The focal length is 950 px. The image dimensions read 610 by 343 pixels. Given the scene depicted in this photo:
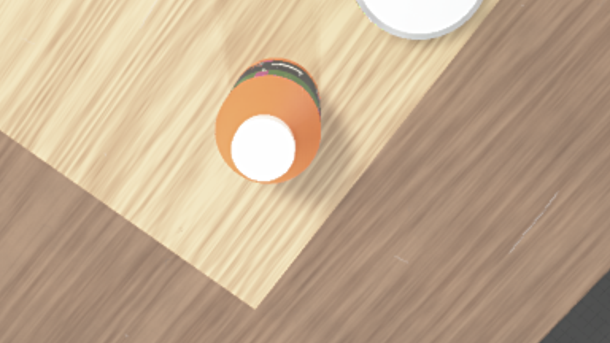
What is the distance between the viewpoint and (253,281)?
2.103ft

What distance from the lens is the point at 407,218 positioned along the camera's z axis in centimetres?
63.0

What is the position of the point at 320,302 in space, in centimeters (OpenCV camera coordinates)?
(1.0, 8.9, 64.4)

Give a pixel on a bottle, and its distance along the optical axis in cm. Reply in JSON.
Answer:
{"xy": [270, 121], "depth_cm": 45.6}

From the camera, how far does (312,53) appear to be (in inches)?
23.90

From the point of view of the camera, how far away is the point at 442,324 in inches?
25.45

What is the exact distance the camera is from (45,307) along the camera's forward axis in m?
0.647

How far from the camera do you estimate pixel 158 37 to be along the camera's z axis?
1.988ft

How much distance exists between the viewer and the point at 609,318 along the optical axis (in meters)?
1.383

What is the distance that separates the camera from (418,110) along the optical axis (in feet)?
2.016
